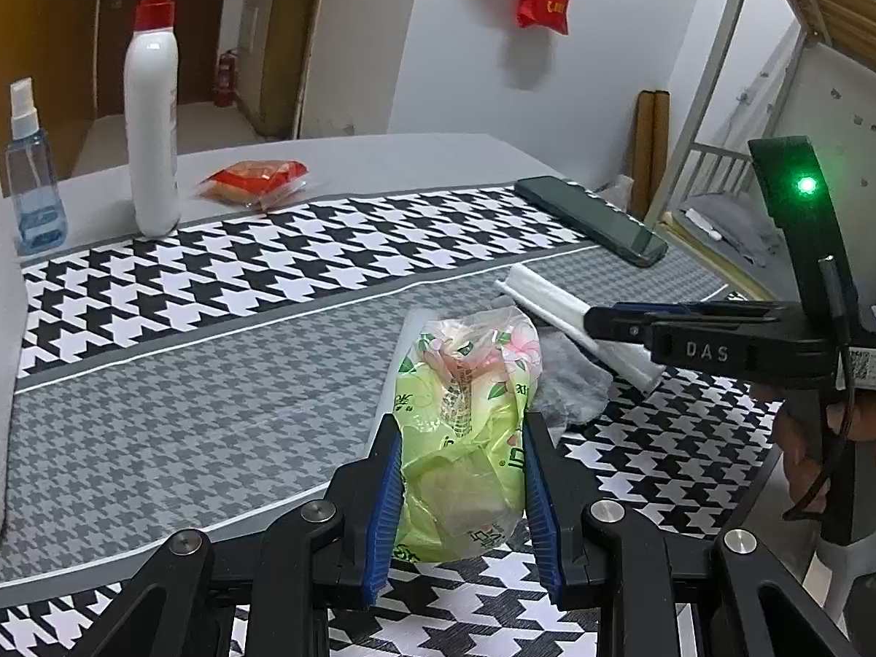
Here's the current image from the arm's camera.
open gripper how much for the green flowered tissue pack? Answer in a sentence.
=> The span of the green flowered tissue pack from edge to edge is 0.031m.
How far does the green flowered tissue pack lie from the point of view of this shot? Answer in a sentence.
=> The photo places the green flowered tissue pack at a depth of 0.110m.
